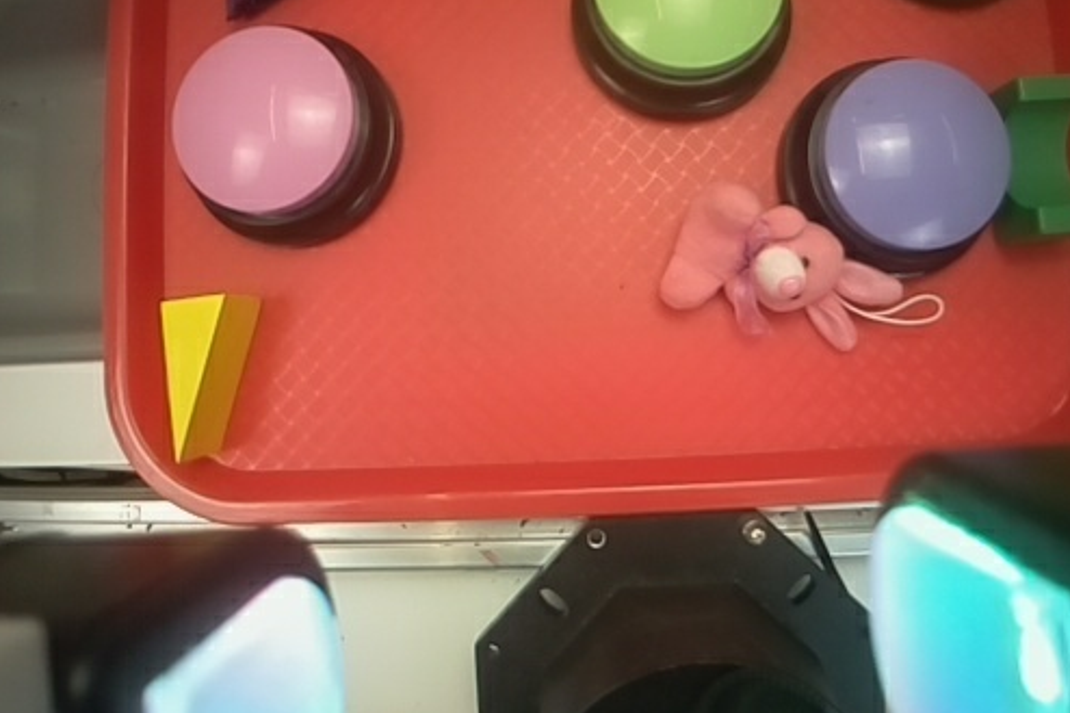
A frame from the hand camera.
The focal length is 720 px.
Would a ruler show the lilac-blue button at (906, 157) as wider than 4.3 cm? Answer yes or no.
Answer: Yes
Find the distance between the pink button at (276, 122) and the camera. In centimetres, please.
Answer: 25.8 cm
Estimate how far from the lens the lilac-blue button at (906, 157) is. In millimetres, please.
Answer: 255 mm
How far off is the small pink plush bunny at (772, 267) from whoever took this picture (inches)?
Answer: 10.0 in
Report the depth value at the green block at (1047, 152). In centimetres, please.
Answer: 27.0 cm
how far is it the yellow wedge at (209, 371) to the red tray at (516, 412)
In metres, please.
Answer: 0.116 m
